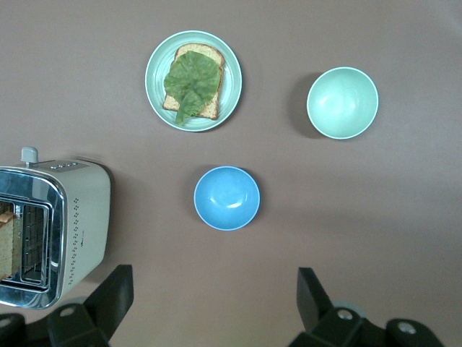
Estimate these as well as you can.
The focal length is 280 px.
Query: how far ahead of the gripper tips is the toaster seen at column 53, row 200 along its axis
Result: About 29.3 cm.
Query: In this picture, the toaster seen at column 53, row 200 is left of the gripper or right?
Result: Left.
